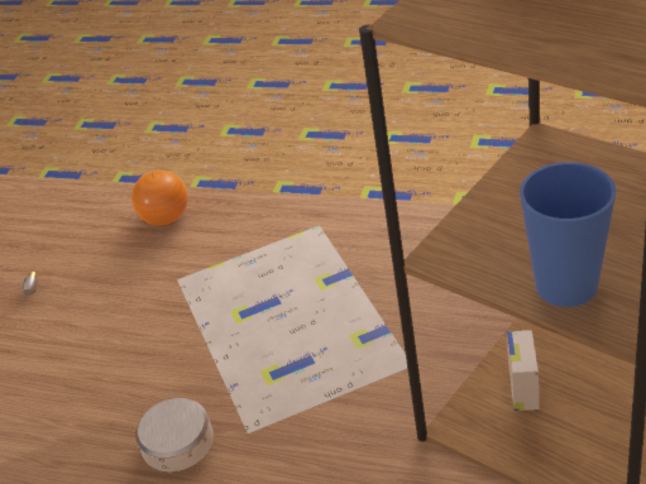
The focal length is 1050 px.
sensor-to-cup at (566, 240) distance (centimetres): 85.4
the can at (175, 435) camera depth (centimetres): 116.5
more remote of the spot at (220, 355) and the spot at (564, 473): spot at (220, 355)
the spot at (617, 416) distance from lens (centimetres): 113.2
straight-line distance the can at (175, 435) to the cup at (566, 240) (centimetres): 52.4
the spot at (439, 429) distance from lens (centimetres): 115.3
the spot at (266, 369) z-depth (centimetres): 126.7
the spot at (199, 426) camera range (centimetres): 116.9
